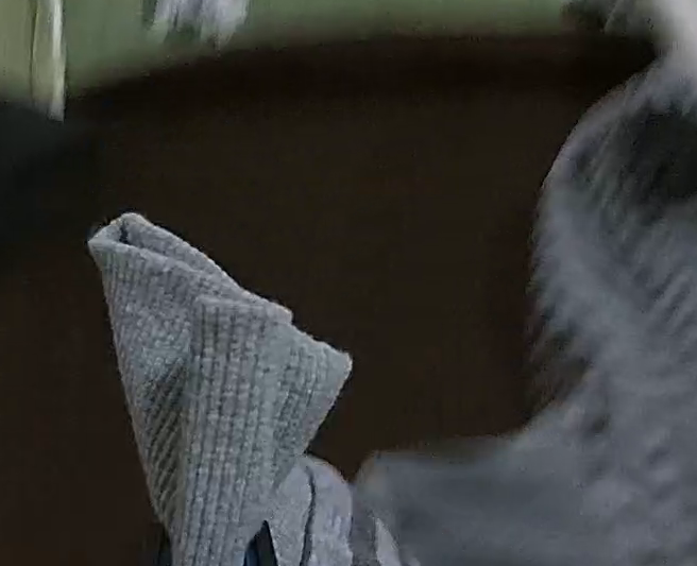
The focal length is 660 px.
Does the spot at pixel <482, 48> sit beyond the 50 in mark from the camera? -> Nope
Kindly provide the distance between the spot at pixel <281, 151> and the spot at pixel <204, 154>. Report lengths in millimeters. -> Roughly 73 mm.
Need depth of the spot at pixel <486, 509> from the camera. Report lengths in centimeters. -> It's 27.0 cm away.
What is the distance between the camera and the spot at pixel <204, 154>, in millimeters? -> Approximately 581 mm.
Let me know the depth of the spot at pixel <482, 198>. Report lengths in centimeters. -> 48.1 cm.
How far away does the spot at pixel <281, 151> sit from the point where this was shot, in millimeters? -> Depth: 564 mm.
